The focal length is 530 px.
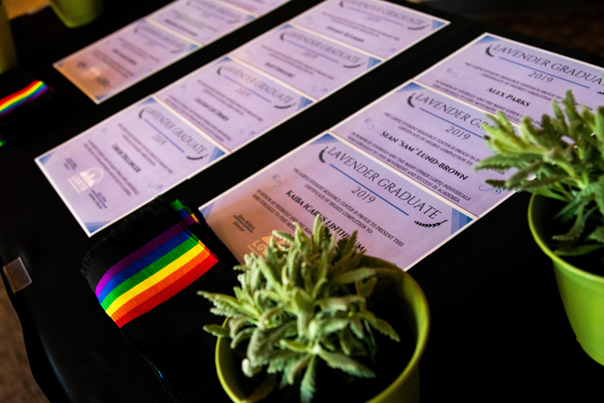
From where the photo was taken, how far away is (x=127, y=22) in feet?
4.94

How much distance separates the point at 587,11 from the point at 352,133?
6.75 feet

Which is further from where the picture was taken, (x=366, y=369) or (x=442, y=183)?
(x=442, y=183)

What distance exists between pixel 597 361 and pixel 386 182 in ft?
1.24

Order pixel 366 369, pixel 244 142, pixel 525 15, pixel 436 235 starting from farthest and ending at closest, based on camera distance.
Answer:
pixel 525 15
pixel 244 142
pixel 436 235
pixel 366 369

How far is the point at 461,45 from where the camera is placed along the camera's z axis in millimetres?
1017

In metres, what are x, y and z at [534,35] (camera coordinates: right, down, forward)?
(1.02, -0.72, 2.32)

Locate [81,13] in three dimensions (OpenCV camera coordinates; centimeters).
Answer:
(-61, -52, 149)

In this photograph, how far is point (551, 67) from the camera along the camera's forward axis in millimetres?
903

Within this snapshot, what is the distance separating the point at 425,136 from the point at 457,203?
170 millimetres

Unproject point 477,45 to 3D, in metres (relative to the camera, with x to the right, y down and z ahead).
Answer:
(0.33, -0.29, 1.00)

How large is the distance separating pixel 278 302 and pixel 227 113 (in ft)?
2.25

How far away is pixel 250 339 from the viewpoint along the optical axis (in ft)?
1.56

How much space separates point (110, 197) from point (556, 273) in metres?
0.76

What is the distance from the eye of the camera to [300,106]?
1026mm

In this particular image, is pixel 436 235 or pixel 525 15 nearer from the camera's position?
pixel 436 235

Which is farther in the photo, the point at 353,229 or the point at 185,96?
the point at 185,96

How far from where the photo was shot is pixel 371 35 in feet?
3.75

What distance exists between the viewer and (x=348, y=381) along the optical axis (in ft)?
1.51

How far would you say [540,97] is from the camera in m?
0.85

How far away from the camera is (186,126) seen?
1077 mm

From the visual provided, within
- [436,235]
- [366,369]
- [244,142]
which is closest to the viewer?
[366,369]

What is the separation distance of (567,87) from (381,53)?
1.22 ft
